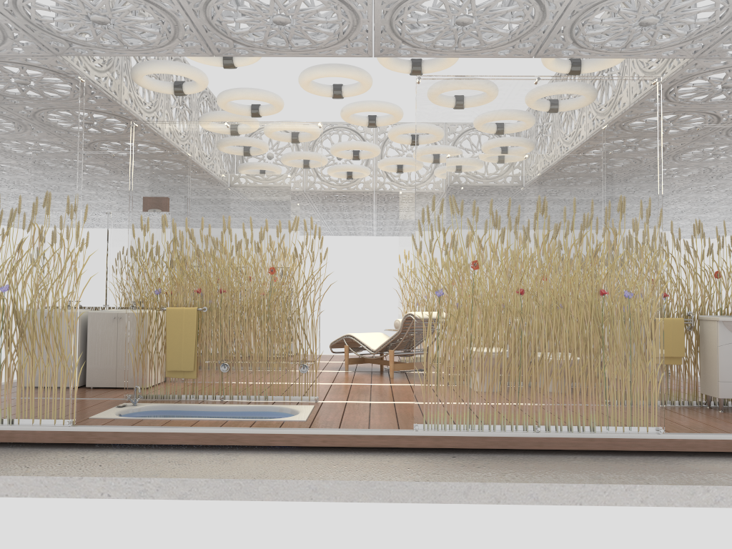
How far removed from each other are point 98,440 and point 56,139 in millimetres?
2245

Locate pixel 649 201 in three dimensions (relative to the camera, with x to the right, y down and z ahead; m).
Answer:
(2.06, -0.53, 4.62)

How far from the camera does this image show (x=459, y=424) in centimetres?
457

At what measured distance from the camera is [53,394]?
462cm

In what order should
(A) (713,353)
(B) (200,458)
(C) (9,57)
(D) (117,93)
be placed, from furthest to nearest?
(D) (117,93) → (A) (713,353) → (C) (9,57) → (B) (200,458)

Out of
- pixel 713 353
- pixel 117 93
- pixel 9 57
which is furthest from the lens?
pixel 117 93

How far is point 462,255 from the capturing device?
462 centimetres

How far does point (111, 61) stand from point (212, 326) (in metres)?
2.63

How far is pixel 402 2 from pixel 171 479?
3280 mm

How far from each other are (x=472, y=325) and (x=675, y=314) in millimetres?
2399

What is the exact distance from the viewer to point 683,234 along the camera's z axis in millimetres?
5850

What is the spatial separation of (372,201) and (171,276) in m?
6.47

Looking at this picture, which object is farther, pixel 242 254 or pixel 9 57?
pixel 242 254

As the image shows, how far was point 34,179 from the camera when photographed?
4691 mm

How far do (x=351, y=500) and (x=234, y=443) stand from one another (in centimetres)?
114

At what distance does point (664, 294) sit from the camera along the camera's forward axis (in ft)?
19.1

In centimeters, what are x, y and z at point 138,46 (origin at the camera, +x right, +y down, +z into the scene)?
(-168, -168, 467)

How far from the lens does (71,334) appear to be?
4642 mm

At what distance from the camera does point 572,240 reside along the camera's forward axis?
15.1 ft

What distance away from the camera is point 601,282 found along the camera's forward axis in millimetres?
4598

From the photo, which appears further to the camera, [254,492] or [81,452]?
[81,452]

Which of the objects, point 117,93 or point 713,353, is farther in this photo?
point 117,93

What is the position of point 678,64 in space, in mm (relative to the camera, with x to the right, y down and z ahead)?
(2492, -1672, 5051)
